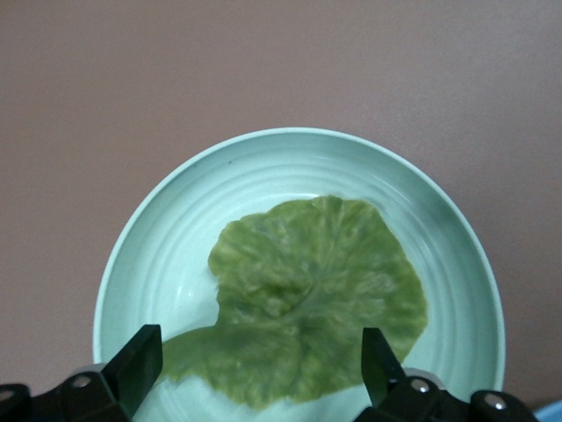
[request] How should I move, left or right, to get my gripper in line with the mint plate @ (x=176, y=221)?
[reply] Going by the photo, left.
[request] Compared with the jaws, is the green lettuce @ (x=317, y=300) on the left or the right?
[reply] The answer is right.
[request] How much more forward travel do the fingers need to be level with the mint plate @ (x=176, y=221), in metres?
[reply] I'd say 0.027 metres.
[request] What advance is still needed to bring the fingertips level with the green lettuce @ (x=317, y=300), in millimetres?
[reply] Roughly 18 millimetres ahead of the tips.
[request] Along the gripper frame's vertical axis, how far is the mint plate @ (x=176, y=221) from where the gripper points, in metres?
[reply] It's 0.057 metres up in the gripper's frame.
